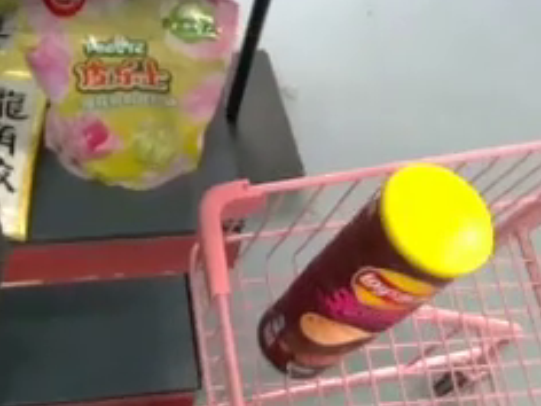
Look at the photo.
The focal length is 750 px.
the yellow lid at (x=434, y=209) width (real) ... 6.9 cm
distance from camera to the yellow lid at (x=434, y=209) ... 41.4 cm
